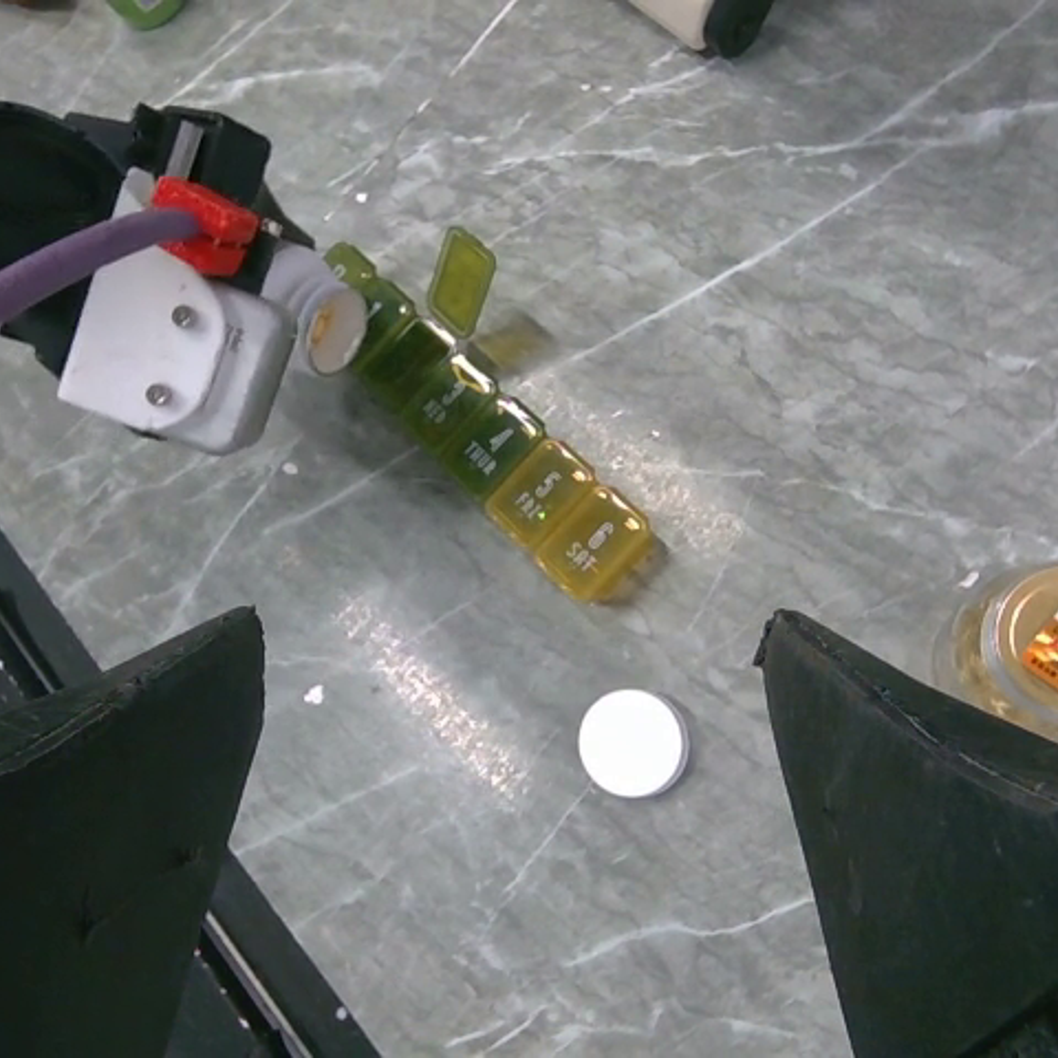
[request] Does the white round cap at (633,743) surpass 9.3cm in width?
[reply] no
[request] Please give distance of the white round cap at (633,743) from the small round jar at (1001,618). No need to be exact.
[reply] roughly 14cm
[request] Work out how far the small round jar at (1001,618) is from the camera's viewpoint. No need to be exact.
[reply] roughly 22cm
